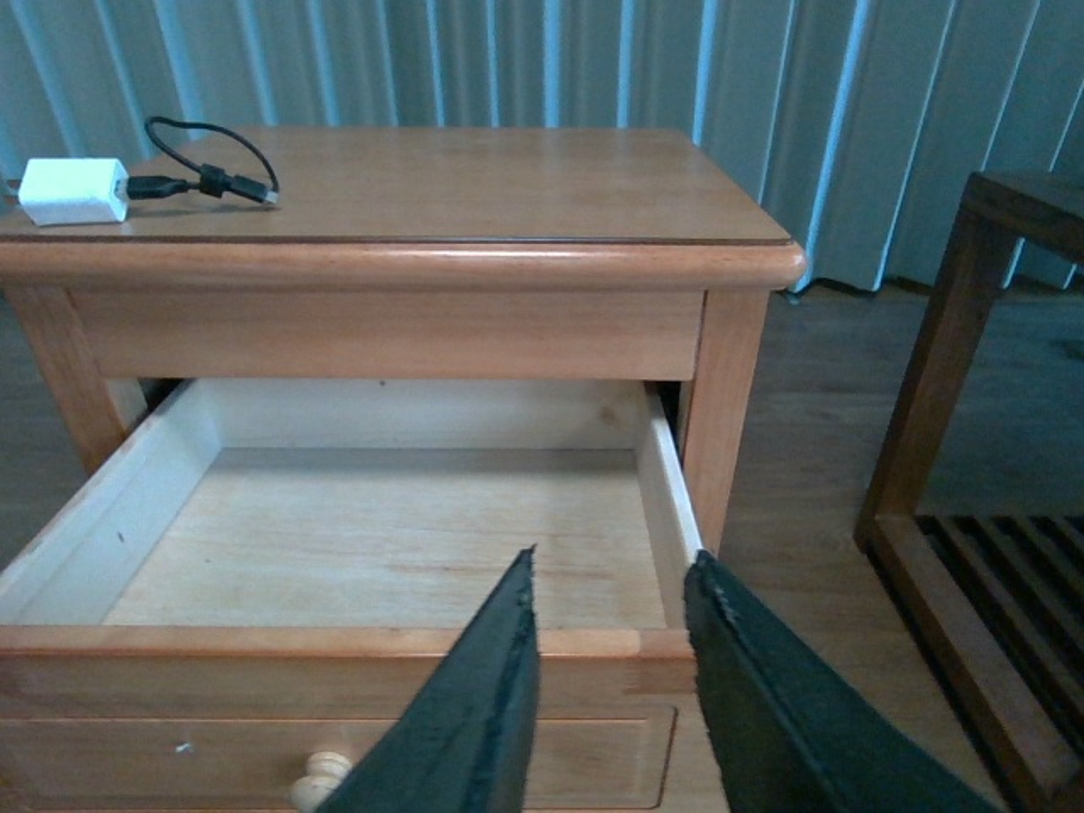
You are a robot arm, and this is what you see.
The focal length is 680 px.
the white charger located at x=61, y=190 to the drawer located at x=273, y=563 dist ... 249mm
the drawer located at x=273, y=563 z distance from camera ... 437mm
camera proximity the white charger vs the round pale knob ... The round pale knob
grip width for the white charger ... 36mm
